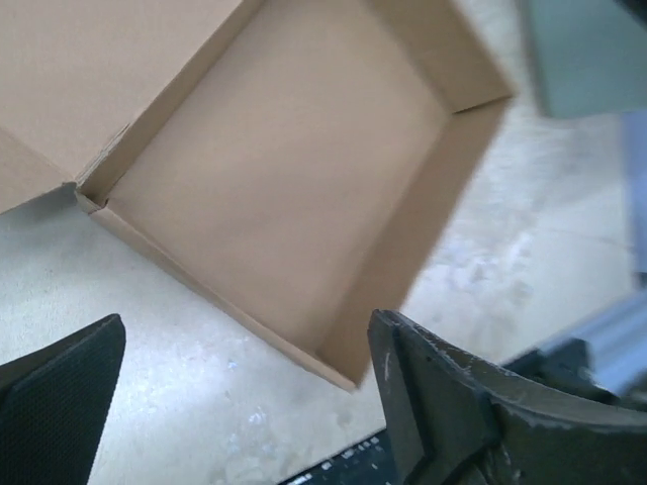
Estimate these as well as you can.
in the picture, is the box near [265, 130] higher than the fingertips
Yes.
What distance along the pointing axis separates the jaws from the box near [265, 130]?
179mm.
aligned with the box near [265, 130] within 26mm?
No.
